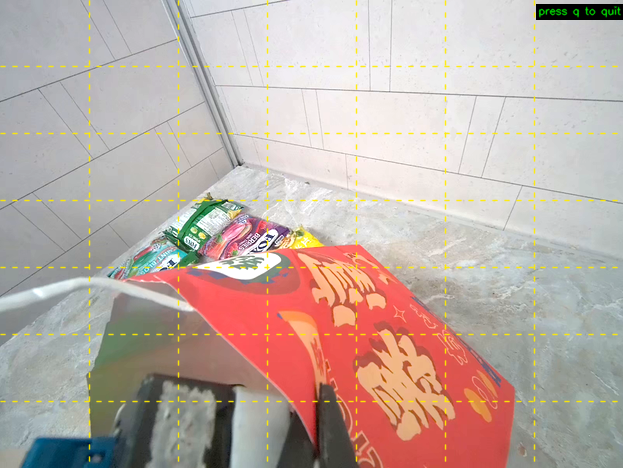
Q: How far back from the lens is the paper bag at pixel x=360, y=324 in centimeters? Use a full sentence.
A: The range from the camera to the paper bag at pixel x=360, y=324 is 15.8 cm.
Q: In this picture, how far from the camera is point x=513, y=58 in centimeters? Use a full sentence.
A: In camera coordinates, point x=513, y=58 has a depth of 35.6 cm.
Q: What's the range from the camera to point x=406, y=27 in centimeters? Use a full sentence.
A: In camera coordinates, point x=406, y=27 has a depth of 41.0 cm.
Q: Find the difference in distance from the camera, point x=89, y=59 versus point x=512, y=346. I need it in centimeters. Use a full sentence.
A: With point x=512, y=346 set to zero depth, point x=89, y=59 sits at 23.5 cm.
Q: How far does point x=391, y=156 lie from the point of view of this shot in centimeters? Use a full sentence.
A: Relative to the camera, point x=391, y=156 sits at a depth of 55.0 cm.
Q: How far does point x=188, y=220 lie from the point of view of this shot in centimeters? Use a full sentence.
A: Point x=188, y=220 appears at a camera distance of 61.2 cm.
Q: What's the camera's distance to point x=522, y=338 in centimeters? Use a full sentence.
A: Point x=522, y=338 sits 33.2 cm from the camera.
